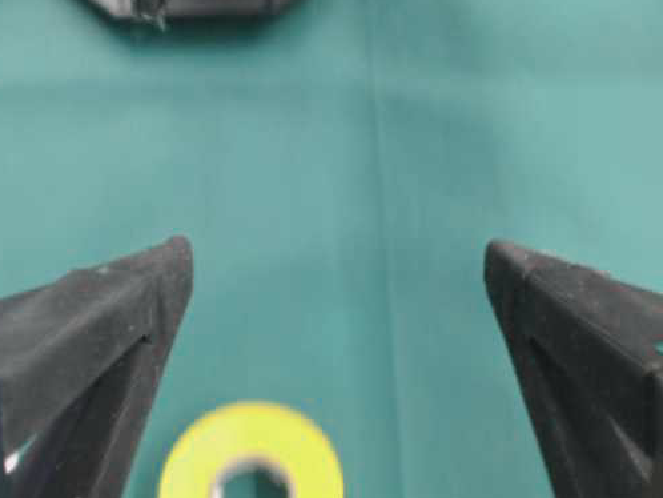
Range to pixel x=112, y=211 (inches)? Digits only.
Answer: 16.7
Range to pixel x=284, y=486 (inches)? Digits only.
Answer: 14.4
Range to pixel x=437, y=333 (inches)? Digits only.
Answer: 15.8
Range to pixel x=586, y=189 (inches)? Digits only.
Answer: 17.4
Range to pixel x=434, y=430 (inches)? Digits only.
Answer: 15.0
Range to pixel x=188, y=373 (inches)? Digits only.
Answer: 15.3
